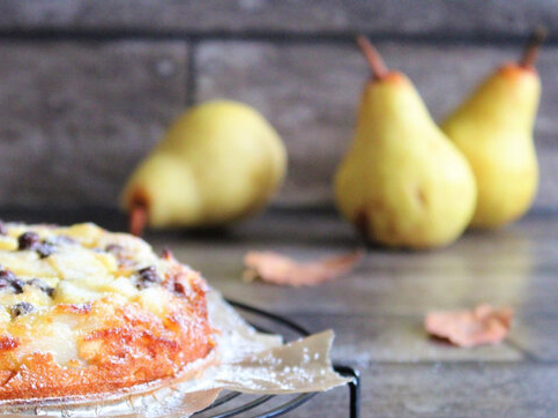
What is the distance between the camera and the yellow pear at (401, 169)?
Answer: 30.4 in
Tell me the distance from the viewpoint to the dried leaf fragment at (297, 269).
Answer: 29.5 in
What's the distance from my viewpoint to the point at (157, 69)?
Answer: 36.4 in
